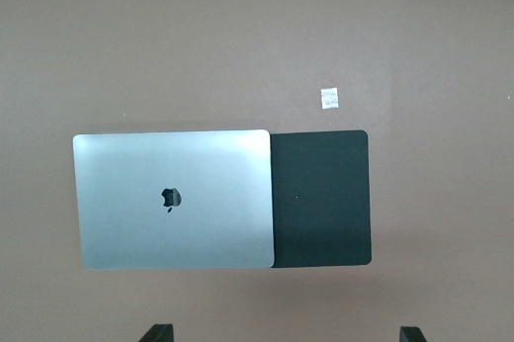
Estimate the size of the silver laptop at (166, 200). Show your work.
Real size ≈ 29.9 cm
Endpoints: (78, 202), (271, 198)
Size in pixels = √((271 − 78)² + (202 − 198)²) = 193 px
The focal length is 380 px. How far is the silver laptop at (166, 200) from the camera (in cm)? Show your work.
Distance = focal length × real size / size in pixels = 380 × 29.9 / 193 = 58.9 cm
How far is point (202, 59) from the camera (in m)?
0.574
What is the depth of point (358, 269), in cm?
59.5
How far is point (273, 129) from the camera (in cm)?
58.0
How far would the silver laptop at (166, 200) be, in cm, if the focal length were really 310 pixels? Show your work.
Distance = focal length × real size / size in pixels = 310 × 29.9 / 193 = 48.0 cm
